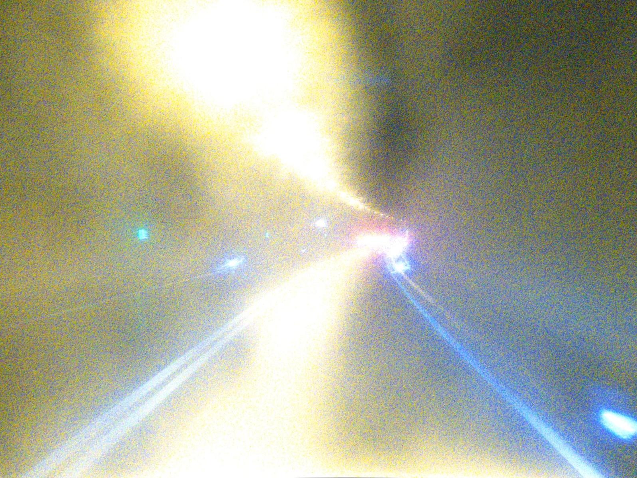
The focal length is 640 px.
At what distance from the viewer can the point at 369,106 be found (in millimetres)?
18376

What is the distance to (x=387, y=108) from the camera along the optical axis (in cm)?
1885

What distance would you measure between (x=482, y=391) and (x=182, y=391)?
3.08 meters

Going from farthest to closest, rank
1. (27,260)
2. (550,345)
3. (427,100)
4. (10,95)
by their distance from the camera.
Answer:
1. (427,100)
2. (27,260)
3. (10,95)
4. (550,345)

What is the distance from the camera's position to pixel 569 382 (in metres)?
6.25

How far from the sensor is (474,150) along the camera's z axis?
1655cm

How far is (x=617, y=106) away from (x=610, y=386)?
3451mm

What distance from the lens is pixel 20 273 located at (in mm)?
13835

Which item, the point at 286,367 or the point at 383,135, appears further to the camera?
the point at 383,135

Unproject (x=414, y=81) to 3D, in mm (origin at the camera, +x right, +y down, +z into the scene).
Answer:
(2315, -3606, 15364)

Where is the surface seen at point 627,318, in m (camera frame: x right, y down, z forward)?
(3.58, 0.88, 7.32)

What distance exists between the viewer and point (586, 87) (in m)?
8.65

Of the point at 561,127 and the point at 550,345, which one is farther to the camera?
the point at 561,127

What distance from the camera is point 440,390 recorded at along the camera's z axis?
21.9ft

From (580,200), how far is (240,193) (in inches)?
1126

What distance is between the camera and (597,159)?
28.0 ft

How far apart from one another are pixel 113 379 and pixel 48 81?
930 cm

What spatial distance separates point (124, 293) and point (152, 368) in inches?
387

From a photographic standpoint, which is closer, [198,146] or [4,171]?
[4,171]

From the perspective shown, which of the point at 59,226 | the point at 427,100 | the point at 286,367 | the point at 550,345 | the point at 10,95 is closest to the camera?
the point at 286,367

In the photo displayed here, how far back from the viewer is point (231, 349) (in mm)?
8672

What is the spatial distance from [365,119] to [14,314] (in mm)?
12743

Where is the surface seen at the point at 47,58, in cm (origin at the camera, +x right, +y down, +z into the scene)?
(-541, -344, 1305)
